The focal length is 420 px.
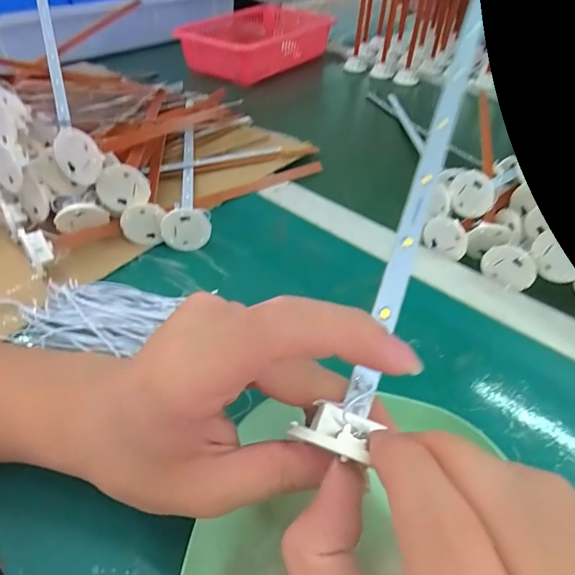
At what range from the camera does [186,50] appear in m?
0.74

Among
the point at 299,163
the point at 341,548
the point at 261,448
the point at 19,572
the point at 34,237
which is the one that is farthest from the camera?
the point at 299,163

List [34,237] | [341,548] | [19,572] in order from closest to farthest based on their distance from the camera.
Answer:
[341,548]
[19,572]
[34,237]

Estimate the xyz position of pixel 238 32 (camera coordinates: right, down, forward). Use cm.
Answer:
(-10.1, -52.2, 85.5)

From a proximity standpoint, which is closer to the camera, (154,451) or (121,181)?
(154,451)

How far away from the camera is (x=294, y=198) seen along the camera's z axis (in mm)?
425

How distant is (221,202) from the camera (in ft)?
1.31

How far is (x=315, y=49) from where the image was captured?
28.78 inches

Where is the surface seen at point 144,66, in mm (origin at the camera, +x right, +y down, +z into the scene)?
(-295, -455, 860)

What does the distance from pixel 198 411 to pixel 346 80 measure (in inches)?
29.01

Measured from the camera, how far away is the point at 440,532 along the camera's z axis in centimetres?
9.1

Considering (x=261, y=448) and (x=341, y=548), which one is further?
(x=261, y=448)

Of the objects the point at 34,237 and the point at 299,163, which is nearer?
the point at 34,237

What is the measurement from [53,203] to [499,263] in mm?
362

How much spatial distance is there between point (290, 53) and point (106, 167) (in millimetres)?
488

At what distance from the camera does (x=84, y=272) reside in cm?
34.8

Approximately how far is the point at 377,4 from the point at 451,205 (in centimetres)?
56.9

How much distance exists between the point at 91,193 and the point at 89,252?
0.05 meters

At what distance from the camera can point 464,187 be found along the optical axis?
0.36 meters

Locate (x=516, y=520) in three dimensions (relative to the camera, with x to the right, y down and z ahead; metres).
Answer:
(0.050, 0.051, 0.091)

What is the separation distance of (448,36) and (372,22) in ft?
0.48

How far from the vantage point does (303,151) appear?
476mm

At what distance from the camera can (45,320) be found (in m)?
0.29
